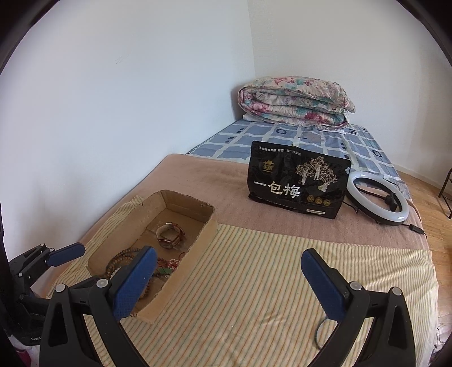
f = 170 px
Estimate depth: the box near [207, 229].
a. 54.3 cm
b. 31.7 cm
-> b
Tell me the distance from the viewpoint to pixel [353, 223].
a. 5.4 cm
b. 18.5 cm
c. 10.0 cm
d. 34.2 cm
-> d
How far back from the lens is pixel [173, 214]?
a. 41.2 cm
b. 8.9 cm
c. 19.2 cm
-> a
